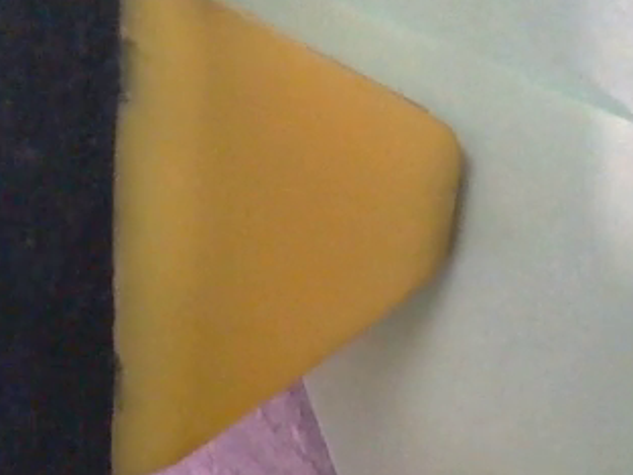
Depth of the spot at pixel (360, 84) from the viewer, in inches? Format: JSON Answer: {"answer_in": 2.5}
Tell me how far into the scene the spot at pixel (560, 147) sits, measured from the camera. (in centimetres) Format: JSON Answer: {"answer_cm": 7.4}
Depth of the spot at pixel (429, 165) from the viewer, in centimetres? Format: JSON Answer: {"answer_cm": 7.3}
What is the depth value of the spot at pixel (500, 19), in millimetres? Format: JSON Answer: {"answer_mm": 76}
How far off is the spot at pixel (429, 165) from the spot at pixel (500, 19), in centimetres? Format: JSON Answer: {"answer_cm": 1.6}
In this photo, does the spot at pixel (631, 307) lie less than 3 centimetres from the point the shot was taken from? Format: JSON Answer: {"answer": false}
